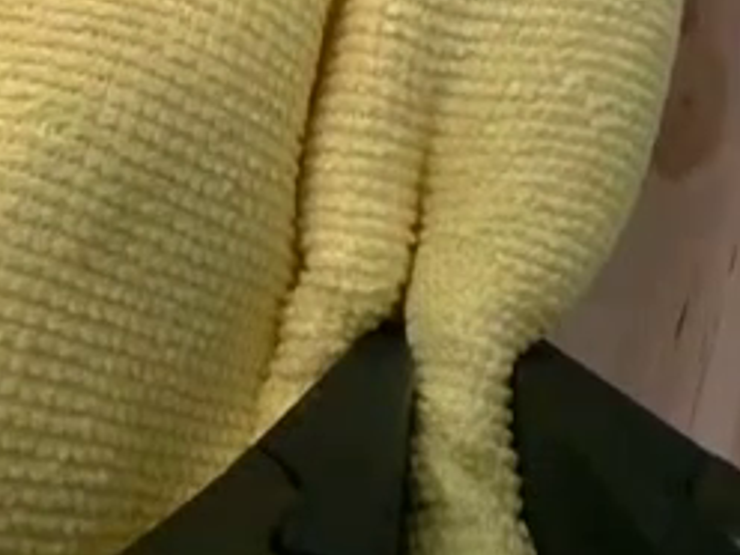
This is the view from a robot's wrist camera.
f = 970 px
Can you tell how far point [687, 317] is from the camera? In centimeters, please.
roughly 12.4cm
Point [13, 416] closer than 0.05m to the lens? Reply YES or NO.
NO
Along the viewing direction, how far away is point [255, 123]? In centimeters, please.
roughly 9.7cm
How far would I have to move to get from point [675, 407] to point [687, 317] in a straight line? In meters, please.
roughly 0.012m
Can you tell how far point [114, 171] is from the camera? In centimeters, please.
roughly 8.9cm
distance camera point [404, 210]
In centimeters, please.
roughly 10.1cm
